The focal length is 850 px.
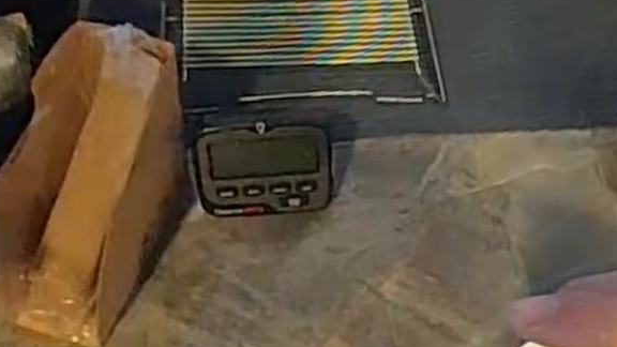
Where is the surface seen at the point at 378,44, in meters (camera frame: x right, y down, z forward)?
(0.049, -0.089, 0.598)

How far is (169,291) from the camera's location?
1.684 feet

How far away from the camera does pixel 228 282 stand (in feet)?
1.694

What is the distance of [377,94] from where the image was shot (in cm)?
59.0

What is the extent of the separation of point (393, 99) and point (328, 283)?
0.148 meters

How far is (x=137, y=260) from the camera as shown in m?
0.511

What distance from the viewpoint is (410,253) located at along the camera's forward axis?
52.9 cm

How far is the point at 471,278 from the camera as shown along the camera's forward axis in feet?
1.698

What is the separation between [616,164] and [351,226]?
7.28 inches

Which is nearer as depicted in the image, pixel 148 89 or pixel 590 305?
pixel 590 305

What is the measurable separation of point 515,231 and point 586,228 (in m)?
0.046

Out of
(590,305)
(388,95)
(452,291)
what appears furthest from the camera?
(388,95)

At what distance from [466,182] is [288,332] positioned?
0.160 meters

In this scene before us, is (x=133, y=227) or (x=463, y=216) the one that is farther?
(x=463, y=216)

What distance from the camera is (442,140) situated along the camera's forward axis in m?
0.579

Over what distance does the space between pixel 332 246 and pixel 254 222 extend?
0.172 feet

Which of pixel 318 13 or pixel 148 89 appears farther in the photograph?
pixel 318 13

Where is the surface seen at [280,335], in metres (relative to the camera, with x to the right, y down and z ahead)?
(-0.017, 0.095, 0.496)

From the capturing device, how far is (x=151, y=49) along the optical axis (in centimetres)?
46.0

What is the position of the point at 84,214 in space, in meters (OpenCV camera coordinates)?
(-0.115, 0.022, 0.447)

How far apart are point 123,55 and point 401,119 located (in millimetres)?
210

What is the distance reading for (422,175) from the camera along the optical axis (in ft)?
1.845

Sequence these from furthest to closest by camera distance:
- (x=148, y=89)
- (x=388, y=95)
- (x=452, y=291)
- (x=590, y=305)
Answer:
(x=388, y=95)
(x=452, y=291)
(x=148, y=89)
(x=590, y=305)
